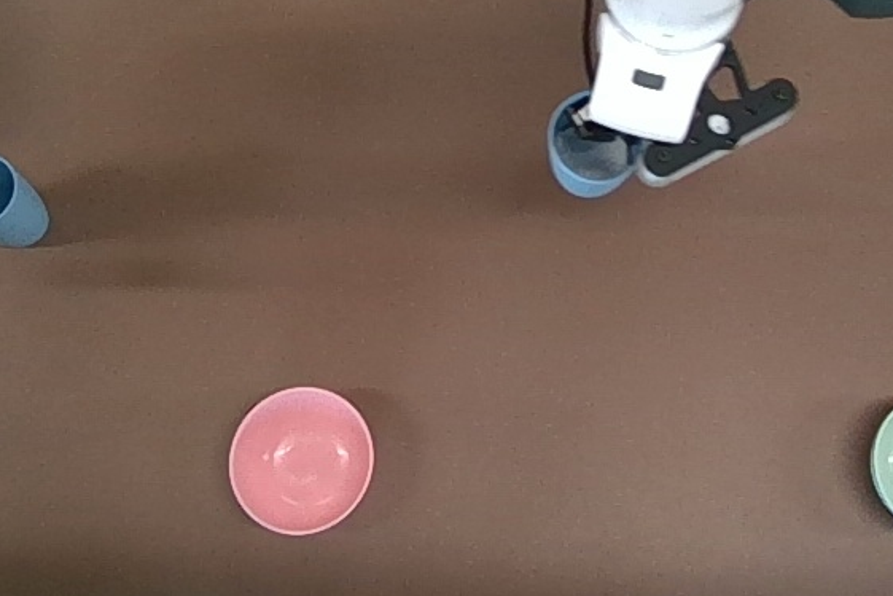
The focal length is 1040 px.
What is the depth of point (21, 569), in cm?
98.9
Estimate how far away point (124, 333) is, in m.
1.064
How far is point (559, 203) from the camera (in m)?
1.108
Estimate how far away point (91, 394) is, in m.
1.041
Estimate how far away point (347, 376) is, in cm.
104.8
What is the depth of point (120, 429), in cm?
103.0
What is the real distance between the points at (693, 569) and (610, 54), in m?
0.561
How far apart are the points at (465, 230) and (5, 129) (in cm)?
51.6
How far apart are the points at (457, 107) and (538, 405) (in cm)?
33.7
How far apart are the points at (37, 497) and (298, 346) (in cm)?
28.6
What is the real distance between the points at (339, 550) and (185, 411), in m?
0.208
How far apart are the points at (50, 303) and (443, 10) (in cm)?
52.6
